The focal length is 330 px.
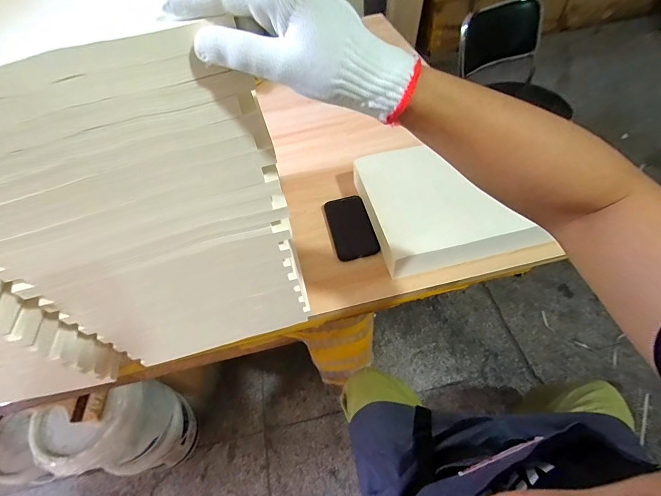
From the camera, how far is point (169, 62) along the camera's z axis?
0.228 m

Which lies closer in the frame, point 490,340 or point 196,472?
point 196,472

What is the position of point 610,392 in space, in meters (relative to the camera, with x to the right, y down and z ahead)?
(0.594, 0.305, 0.699)

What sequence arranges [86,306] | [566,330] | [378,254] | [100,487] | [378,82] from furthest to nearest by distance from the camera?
[566,330] > [100,487] > [378,254] > [86,306] > [378,82]

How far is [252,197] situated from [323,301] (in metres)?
0.275

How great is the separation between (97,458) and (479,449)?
0.857 meters

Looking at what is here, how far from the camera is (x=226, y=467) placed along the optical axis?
113.1 centimetres

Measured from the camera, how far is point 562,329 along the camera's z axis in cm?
134.6

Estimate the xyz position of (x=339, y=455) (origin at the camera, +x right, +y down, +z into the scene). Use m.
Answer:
(0.031, 0.705, 1.122)

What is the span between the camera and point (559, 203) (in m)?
0.255

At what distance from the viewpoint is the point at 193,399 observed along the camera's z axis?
123.5 cm

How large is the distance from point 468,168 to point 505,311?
1306 millimetres

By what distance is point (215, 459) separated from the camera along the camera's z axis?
1151 mm

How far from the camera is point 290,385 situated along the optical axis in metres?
1.286

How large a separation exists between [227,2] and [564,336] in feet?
5.238

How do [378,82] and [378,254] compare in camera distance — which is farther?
[378,254]

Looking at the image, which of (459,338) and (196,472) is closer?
(196,472)

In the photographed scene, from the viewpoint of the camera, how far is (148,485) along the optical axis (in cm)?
110.6

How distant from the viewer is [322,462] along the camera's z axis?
1.113 metres

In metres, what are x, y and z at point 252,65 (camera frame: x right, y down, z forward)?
(-0.052, -0.121, 0.218)

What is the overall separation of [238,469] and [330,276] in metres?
0.945

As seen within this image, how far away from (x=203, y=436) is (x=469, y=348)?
1051 millimetres

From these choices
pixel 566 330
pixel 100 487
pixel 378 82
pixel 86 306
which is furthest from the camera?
pixel 566 330
